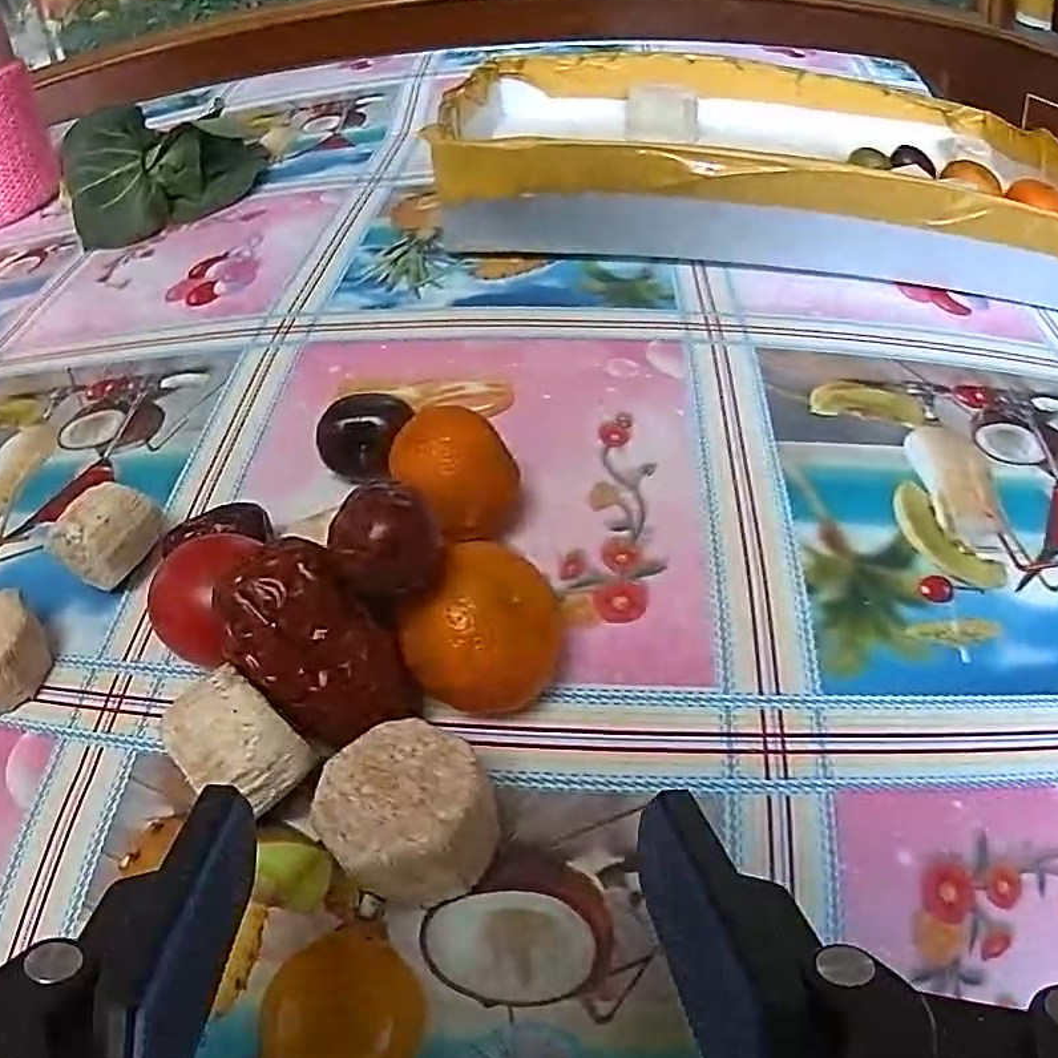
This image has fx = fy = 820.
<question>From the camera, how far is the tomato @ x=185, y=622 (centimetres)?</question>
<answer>Roughly 16.6 centimeters</answer>
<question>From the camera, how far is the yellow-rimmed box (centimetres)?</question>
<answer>Roughly 24.8 centimeters</answer>
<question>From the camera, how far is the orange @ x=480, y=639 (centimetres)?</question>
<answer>Roughly 14.8 centimeters</answer>
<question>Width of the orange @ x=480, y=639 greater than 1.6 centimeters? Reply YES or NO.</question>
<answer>YES</answer>
